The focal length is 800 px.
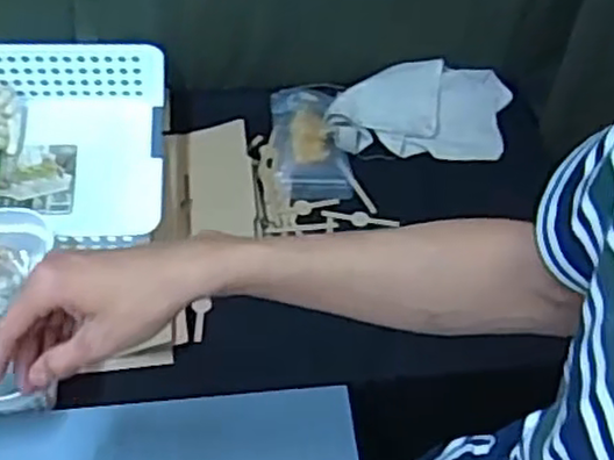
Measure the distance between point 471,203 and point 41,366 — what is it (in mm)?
558

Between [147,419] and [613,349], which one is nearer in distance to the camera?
[613,349]

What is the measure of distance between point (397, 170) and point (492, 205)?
11.5 centimetres

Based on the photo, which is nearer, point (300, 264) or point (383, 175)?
point (300, 264)

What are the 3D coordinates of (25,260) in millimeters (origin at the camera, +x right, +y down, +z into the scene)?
(-238, 26, 671)

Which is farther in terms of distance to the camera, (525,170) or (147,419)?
(525,170)

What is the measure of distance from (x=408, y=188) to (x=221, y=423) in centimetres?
37.2

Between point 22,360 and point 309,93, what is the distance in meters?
0.527

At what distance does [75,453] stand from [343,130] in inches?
18.39

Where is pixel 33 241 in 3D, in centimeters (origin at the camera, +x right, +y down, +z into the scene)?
(-25.0, 1.0, 72.5)

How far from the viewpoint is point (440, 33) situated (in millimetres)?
954

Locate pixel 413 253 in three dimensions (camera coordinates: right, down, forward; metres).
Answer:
(0.071, 0.016, 0.540)

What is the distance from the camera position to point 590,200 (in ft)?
1.432

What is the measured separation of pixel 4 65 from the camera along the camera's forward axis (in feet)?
2.906

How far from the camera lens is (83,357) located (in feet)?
1.643

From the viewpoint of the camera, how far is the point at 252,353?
79.9 cm

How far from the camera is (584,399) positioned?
0.364m

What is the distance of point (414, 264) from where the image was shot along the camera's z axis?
539 mm

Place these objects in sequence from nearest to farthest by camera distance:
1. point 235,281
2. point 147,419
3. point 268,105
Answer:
point 235,281
point 147,419
point 268,105

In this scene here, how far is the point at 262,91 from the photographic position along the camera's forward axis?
38.62 inches

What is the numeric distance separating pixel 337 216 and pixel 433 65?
23.8cm

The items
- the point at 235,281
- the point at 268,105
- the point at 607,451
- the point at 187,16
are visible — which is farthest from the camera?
the point at 268,105

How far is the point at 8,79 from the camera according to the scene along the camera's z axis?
0.898m
